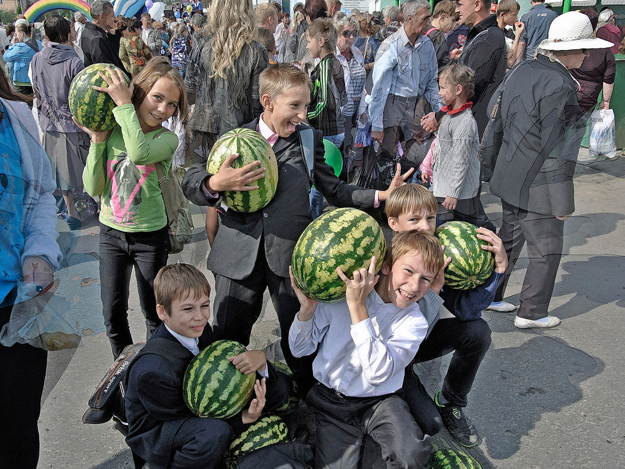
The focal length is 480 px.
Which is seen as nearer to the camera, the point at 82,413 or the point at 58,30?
the point at 82,413

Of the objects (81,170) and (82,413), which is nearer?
(82,413)

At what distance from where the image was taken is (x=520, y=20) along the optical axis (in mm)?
8186

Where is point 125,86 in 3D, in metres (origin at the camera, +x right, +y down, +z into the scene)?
(-1.05, -0.82, 2.68)

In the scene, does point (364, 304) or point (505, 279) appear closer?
point (364, 304)

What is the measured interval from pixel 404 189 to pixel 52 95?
4063 millimetres

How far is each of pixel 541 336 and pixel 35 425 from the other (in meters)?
3.58

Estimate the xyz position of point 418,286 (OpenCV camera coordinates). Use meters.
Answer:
(0.51, 0.25, 2.34)

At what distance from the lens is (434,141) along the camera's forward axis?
4.44m

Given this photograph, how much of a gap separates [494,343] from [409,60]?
348 cm

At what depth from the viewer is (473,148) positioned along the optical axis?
4.02m

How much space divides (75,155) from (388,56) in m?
3.78

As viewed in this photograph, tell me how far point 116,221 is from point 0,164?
3.79 feet

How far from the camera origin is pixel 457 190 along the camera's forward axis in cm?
401

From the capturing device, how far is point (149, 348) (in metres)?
2.38

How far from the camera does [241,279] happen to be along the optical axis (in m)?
2.70

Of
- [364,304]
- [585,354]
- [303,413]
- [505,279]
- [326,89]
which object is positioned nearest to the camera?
[364,304]

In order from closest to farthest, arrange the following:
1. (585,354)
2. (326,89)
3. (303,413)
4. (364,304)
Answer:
(364,304)
(303,413)
(585,354)
(326,89)

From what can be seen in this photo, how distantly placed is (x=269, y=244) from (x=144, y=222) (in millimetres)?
831

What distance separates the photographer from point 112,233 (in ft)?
9.52

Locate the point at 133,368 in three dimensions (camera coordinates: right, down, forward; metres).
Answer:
(-0.85, 0.64, 2.29)

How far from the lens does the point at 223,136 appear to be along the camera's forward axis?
8.61 ft

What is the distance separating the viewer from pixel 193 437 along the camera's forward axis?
2262 millimetres
